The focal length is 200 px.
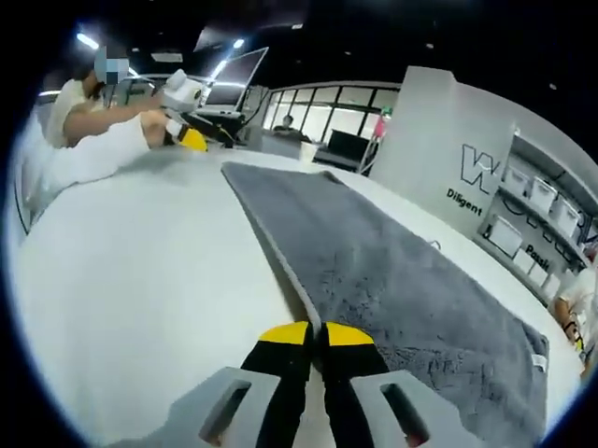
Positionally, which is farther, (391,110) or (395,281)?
(391,110)

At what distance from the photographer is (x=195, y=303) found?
10.8 cm

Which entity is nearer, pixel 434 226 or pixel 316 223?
pixel 316 223

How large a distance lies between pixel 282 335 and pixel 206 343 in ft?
0.15

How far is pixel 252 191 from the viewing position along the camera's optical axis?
300 mm

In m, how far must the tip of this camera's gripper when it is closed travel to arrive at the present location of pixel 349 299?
0.02

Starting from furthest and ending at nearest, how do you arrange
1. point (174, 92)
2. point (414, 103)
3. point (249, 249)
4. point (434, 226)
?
point (414, 103), point (434, 226), point (174, 92), point (249, 249)

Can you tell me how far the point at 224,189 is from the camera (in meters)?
0.29

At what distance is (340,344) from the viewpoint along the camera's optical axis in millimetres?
80

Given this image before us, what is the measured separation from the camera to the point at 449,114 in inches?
69.05

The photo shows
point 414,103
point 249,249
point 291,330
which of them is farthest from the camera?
point 414,103

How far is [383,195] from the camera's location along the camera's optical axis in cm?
73.0

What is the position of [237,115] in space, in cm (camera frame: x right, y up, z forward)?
(-21.9, 35.7, 49.4)

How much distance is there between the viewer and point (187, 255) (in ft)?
0.47

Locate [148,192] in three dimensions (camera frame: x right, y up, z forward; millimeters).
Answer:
(-224, 56, 201)

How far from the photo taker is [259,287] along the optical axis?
0.14m

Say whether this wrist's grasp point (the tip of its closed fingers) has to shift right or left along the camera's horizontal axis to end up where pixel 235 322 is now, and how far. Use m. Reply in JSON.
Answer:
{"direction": "left", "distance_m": 0.057}

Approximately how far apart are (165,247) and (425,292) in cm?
26.6

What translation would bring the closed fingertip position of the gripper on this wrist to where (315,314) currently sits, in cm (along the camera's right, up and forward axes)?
(-0.8, 0.4, -0.9)

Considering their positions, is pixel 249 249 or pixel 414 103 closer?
pixel 249 249

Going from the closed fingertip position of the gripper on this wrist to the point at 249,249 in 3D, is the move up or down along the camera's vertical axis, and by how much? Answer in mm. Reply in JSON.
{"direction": "up", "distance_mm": 40}

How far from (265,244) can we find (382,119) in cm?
285.3

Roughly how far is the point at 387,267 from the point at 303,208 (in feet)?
0.48

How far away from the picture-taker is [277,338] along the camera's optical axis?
8.5 centimetres

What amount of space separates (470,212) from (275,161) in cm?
235.5

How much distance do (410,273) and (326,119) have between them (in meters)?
5.07

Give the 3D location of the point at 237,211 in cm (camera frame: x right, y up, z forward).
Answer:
(-9.1, 2.7, 23.7)
